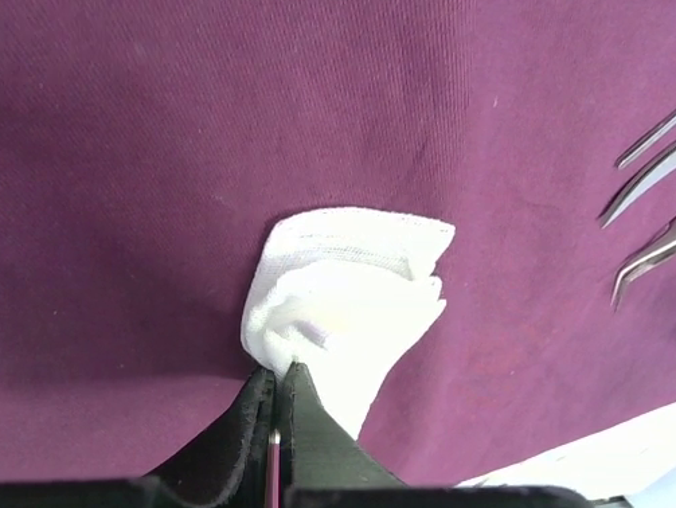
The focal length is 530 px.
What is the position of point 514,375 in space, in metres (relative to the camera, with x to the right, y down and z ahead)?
(0.079, 0.054, 0.235)

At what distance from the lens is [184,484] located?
0.07m

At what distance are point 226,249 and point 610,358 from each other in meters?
0.24

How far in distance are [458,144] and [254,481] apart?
90mm

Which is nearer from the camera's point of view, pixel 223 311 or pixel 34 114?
pixel 34 114

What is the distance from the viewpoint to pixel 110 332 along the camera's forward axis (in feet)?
0.38

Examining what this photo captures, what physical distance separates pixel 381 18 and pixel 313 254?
0.174 ft

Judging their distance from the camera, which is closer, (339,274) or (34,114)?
(34,114)

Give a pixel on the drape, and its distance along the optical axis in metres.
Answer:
(144,157), 0.094 metres

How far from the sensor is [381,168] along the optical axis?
0.12 metres

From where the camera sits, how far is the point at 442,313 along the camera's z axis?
0.571 ft

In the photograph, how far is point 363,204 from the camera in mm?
126

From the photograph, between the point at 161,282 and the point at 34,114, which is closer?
the point at 34,114

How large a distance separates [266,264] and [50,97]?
5.6cm

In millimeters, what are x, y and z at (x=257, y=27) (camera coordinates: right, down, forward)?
(-14, -38, 89)

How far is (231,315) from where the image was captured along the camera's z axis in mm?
130

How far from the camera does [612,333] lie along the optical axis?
25.3cm

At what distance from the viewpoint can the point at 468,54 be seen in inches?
4.40
